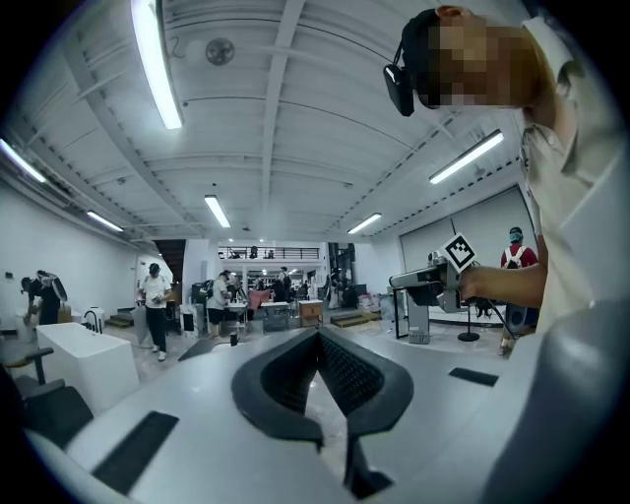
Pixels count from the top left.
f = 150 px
> Tell me the distance from the camera to the spot at pixel (451, 228). A rough figure will do.
2.8 m
> Depth check: is the spot at pixel (317, 218) in front of the spot at pixel (326, 196) from the camera's point of view? True or false?
false
> Would you say the spot at pixel (438, 323) lies more than 6.2 m from where the camera is? True or false?
false
